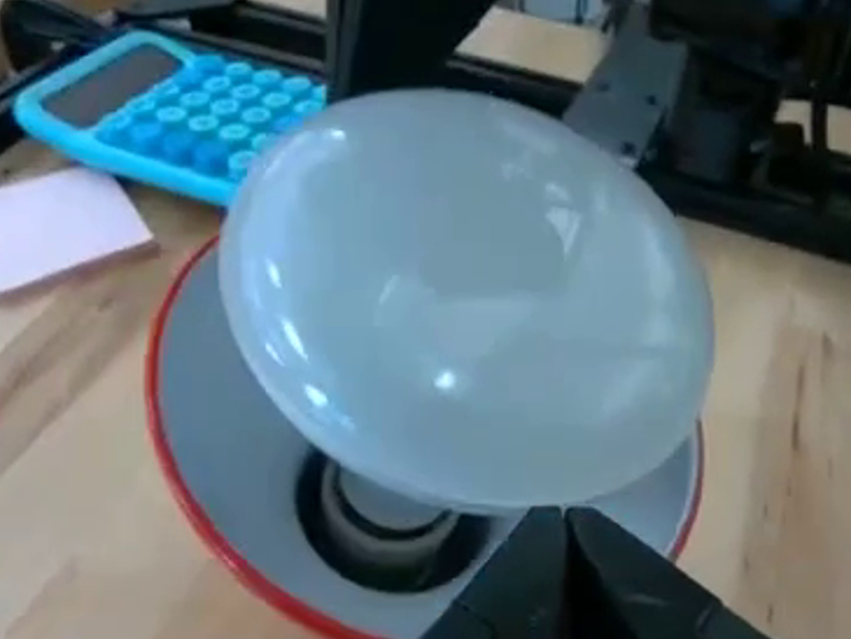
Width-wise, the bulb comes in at 3 inches.
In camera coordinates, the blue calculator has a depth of 16 inches.
